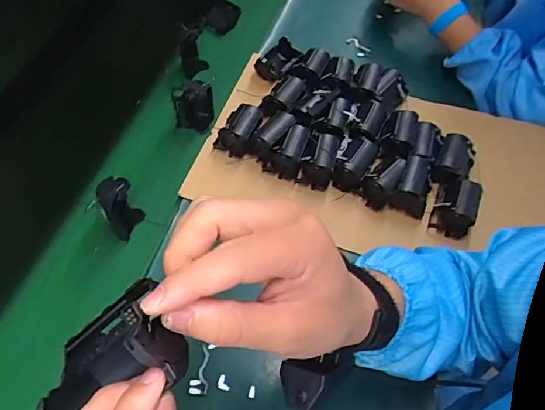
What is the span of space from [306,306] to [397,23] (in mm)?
686

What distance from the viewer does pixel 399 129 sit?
59.8 cm

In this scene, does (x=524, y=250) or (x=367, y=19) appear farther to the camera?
(x=367, y=19)

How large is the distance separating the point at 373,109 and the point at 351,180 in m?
0.116

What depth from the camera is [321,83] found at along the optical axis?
65.1 cm

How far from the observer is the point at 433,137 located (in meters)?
0.602

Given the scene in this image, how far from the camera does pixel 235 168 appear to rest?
0.612 m

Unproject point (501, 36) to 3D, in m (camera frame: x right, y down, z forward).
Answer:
(0.334, -0.246, 0.659)

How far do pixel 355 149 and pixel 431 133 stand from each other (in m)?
0.110

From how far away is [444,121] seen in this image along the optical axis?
26.78 inches

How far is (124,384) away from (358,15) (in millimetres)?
816

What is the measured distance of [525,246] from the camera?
381 millimetres

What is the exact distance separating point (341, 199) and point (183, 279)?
1.330 feet

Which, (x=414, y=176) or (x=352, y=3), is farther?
(x=352, y=3)

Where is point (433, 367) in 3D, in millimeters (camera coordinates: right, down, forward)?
(133, 134, 372)

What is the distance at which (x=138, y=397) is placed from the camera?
20.0 cm

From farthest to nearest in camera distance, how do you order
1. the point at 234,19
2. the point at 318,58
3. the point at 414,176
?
the point at 234,19 → the point at 318,58 → the point at 414,176

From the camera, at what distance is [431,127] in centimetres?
60.3

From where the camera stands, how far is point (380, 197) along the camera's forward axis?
562 millimetres

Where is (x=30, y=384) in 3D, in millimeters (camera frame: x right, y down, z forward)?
(-251, 186, 468)

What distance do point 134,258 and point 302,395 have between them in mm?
321

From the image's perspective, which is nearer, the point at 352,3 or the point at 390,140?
the point at 390,140

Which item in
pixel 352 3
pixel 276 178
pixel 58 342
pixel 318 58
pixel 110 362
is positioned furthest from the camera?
pixel 352 3
